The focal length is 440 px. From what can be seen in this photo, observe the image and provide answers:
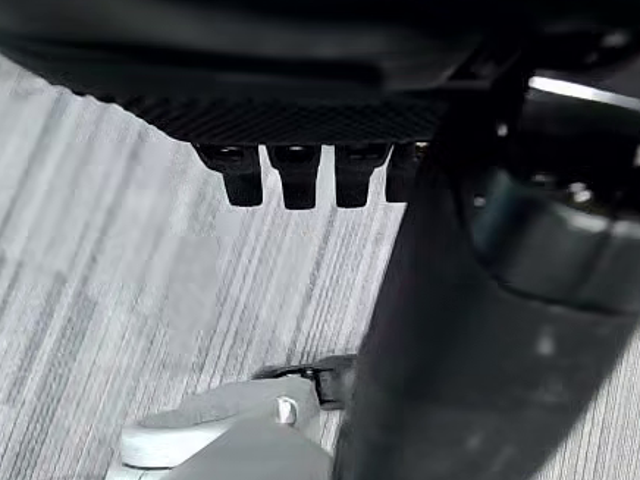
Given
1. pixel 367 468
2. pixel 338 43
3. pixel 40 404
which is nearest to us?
pixel 338 43

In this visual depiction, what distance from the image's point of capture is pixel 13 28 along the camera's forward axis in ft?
0.170

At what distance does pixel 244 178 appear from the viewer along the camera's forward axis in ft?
0.471

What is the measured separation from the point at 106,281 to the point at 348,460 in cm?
59.4

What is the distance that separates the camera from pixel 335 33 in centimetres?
4.9

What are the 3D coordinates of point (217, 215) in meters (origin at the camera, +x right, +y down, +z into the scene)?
(-0.141, -0.033, 0.628)

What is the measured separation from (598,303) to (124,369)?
618 millimetres

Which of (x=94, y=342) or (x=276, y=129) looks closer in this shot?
(x=276, y=129)

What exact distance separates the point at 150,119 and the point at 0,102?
27.92 inches

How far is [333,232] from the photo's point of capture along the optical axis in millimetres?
633

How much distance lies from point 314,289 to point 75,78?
0.558m

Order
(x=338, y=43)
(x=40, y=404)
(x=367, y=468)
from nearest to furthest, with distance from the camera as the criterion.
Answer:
(x=338, y=43)
(x=367, y=468)
(x=40, y=404)

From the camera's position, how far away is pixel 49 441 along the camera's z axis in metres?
0.548

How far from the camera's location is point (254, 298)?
1.980ft

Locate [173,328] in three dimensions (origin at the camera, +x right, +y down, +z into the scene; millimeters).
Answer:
(-193, 118, 588)

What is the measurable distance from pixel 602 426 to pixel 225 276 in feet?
1.852

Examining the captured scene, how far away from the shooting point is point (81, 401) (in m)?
0.561

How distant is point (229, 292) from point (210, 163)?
493mm

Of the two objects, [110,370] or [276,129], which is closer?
[276,129]

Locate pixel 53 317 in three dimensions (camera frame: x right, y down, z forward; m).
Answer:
(-0.345, 0.102, 0.583)

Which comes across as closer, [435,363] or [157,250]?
[435,363]

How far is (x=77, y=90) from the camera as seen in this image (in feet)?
0.218

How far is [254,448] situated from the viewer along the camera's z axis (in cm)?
19.8
